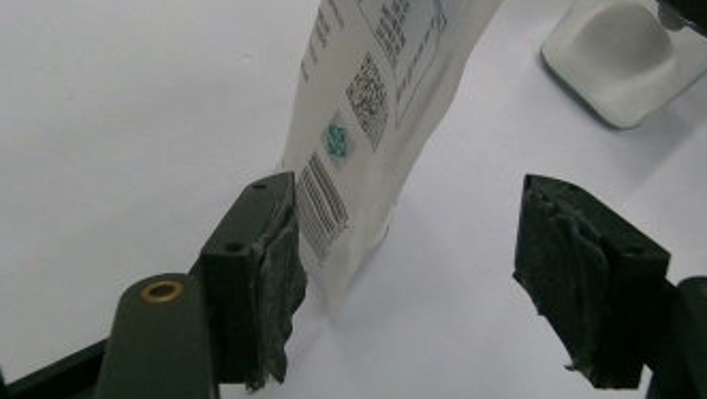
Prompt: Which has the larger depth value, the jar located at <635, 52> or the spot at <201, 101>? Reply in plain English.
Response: The farther one is the jar located at <635, 52>.

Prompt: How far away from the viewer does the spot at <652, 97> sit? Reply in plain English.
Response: Approximately 234 millimeters.

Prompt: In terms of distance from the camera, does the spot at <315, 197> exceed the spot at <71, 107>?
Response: no

